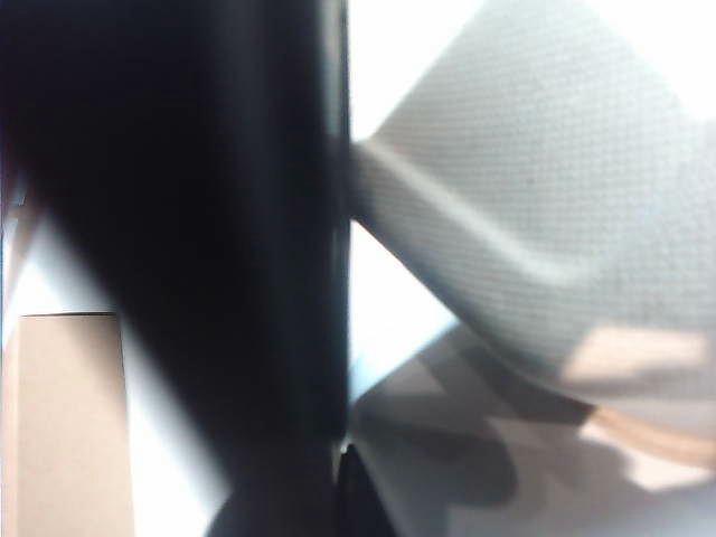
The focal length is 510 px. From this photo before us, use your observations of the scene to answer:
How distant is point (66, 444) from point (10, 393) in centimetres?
4.9

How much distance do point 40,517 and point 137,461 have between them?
0.191 ft

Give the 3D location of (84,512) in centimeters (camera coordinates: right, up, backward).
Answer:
(-17.0, -15.0, -31.0)

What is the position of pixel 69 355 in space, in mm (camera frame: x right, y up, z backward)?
(-199, -60, -346)

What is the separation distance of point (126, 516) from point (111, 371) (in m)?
0.10

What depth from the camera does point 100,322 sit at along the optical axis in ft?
1.21

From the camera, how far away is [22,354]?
330 mm

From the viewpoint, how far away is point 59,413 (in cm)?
32.7

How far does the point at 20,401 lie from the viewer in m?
0.32

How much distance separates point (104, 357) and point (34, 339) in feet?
0.15

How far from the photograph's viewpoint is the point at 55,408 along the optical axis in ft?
1.07

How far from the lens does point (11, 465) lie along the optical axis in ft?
0.99

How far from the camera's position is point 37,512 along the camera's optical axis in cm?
29.5

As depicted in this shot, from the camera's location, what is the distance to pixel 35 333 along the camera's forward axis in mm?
340

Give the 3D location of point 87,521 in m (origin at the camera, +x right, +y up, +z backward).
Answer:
(-0.168, -0.155, -0.309)

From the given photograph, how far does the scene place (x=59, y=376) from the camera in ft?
1.10
